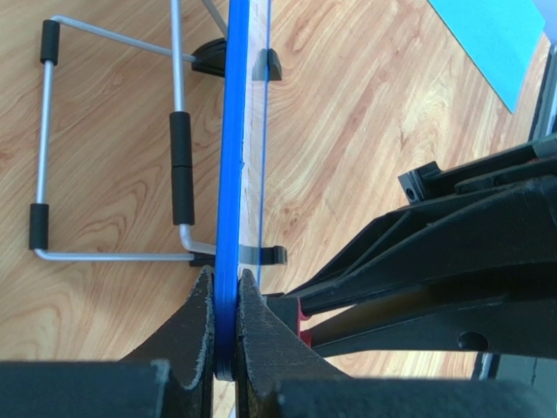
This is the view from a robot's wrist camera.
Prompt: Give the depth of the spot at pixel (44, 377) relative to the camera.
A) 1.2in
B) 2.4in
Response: A

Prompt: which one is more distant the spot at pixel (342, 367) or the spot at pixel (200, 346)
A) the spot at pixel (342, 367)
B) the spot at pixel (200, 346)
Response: A

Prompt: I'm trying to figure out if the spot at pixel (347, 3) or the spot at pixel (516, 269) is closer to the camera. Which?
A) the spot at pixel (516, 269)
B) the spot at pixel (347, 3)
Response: A

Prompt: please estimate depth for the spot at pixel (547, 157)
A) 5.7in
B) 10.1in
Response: A

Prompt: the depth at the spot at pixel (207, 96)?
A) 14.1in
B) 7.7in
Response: A

